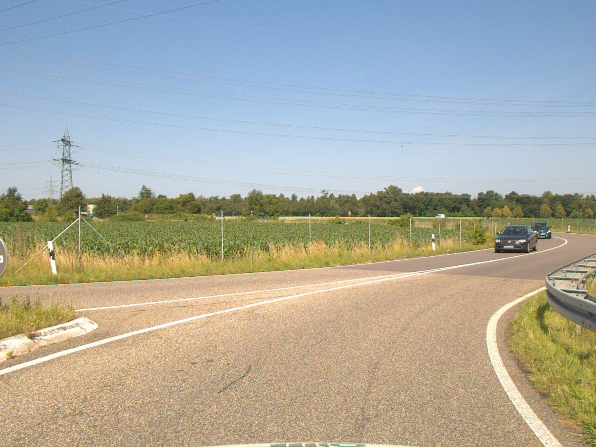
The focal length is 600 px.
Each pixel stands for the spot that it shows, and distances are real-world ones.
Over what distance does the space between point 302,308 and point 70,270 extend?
859cm

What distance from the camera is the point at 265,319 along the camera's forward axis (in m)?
9.66

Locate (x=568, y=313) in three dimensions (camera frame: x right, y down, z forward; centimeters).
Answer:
(334, 106, 748)

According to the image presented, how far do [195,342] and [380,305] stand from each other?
16.8 ft

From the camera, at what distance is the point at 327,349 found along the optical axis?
7416 millimetres

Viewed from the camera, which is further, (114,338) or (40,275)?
(40,275)

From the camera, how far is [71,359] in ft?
21.4

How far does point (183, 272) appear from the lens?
17.5 m

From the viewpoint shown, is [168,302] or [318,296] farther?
[318,296]

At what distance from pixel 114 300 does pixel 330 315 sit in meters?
4.56

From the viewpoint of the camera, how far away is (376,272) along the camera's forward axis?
19.5m

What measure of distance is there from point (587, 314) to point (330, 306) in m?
5.30

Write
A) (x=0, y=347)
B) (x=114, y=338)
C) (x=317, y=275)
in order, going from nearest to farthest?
(x=0, y=347) → (x=114, y=338) → (x=317, y=275)

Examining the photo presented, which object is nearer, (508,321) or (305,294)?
(508,321)

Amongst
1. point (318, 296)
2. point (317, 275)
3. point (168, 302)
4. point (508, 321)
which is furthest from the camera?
point (317, 275)

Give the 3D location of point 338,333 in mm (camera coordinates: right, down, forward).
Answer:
(563, 1479, 8498)

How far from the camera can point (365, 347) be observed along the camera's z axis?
7.61m

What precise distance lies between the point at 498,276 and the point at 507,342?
1047 cm

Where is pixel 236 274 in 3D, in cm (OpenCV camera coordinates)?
(-192, 151, 1867)

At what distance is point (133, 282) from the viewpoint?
1581 centimetres

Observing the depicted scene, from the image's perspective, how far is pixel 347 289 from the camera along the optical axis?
1415 cm

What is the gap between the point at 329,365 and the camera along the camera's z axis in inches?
261

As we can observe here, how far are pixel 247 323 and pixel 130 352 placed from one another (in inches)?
100
